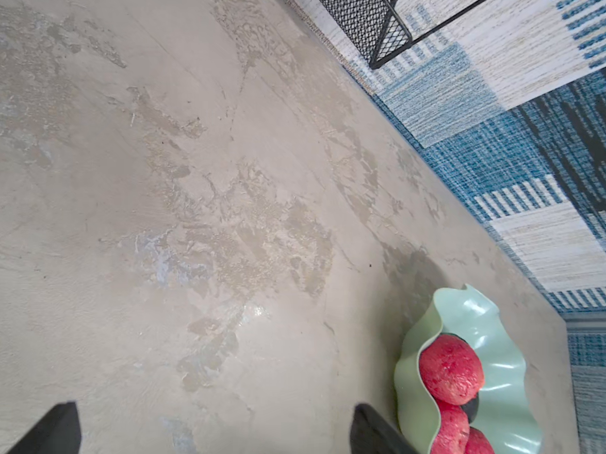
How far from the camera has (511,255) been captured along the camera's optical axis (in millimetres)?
815

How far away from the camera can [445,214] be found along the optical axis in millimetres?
611

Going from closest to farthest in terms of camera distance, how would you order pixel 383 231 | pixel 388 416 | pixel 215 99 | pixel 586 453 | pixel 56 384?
pixel 56 384
pixel 215 99
pixel 388 416
pixel 383 231
pixel 586 453

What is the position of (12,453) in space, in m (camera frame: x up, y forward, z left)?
(-0.046, 0.061, 0.061)

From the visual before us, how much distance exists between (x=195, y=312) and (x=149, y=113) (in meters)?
0.156

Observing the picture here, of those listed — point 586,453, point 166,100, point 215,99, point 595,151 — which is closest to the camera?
point 166,100

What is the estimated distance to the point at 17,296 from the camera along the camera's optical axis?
0.171m

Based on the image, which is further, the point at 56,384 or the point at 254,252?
the point at 254,252

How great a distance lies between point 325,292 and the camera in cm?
37.0

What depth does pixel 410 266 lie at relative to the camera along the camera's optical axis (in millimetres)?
500

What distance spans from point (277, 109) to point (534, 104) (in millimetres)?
371

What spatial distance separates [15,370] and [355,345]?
0.308 metres

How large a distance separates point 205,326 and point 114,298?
0.075m

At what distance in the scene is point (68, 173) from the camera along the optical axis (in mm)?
207

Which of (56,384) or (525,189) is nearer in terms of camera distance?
(56,384)

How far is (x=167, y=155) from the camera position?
0.268 meters

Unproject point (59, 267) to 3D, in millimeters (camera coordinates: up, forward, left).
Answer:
(-25, 191, 156)

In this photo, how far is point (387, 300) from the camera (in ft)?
1.462

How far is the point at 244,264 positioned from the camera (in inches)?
11.91

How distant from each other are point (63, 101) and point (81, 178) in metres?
0.055

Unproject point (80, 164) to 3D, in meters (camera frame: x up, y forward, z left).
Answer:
(0.042, 0.214, 0.156)

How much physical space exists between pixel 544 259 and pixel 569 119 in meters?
0.320

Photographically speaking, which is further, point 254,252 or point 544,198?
point 544,198
